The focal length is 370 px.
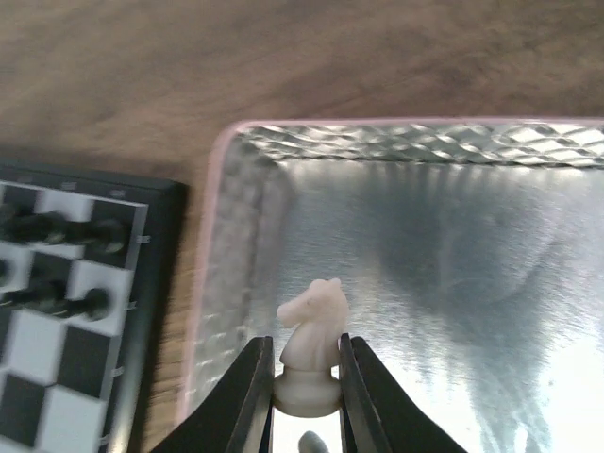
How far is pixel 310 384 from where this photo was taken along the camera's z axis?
8.5 cm

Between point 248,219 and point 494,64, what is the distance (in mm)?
126

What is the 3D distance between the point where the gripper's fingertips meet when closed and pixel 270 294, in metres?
0.079

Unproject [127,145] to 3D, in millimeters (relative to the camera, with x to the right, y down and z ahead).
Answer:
(-96, -45, 205)

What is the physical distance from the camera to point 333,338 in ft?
0.294

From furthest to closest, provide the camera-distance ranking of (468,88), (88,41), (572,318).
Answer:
1. (88,41)
2. (468,88)
3. (572,318)

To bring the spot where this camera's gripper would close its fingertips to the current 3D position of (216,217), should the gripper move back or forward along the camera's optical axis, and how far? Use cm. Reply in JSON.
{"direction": "forward", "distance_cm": 3.7}

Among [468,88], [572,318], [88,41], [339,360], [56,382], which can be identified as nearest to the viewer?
[339,360]

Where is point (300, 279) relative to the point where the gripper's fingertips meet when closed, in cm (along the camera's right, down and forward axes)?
(-0.1, -1.0, 7.4)

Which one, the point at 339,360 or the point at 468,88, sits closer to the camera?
the point at 339,360

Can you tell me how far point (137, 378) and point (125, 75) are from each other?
166mm

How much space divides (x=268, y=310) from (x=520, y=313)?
0.345 feet

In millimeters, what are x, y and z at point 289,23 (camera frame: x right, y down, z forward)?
(-6, -104, 186)

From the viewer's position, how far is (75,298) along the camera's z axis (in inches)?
7.14

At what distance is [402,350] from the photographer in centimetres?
15.3

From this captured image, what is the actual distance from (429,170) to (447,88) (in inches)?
1.50

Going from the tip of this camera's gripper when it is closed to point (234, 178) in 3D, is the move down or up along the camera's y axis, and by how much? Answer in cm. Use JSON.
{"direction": "up", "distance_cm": 5.3}

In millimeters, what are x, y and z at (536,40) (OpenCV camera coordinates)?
(100, -79, 154)

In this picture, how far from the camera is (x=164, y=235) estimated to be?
0.175 m

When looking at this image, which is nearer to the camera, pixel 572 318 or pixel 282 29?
pixel 572 318

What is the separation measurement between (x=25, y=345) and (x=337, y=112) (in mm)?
197

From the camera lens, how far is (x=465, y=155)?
0.475 ft

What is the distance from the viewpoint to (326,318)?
0.090 meters

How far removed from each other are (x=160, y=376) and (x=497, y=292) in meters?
0.161

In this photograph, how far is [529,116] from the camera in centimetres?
15.1

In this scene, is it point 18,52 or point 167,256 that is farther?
point 18,52

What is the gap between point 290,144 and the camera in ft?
0.499
